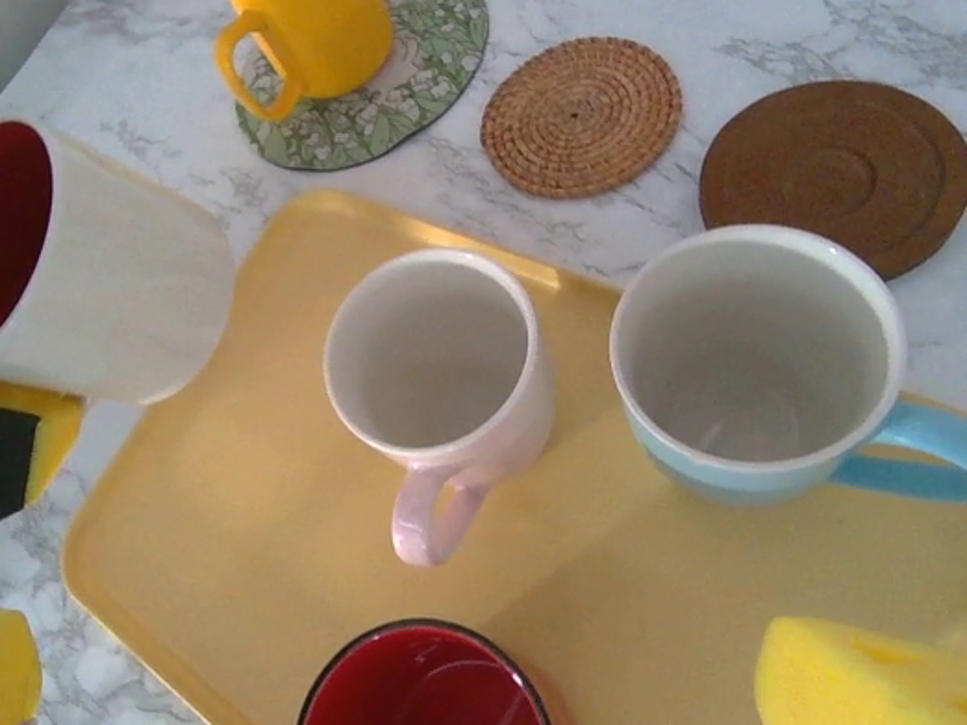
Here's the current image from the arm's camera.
Q: which way do i move the gripper sideways to get away from the white cup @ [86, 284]?
A: right
Q: is the yellow tray @ [230, 549] right of the gripper? Yes or no?
A: no
Q: Hey, if I nudge the gripper 18 in forward, are the fingertips going to end up past the yellow tray @ [230, 549]? Yes or no?
A: yes
Q: how far and which way, in camera directions (left/right, up/down, forward/back), is the brown wooden coaster @ [588, 112] from the yellow tray @ [230, 549]? Measure in inches. A rough figure will do.
A: 8 in right, 9 in up, 1 in forward
Q: Using the brown wooden coaster @ [588, 112] as the baseline, is the white cup closer to the camera or farther from it?
A: closer
Q: The yellow tray @ [230, 549] is the goal: which vertical direction on screen gets the white cup there?
A: down
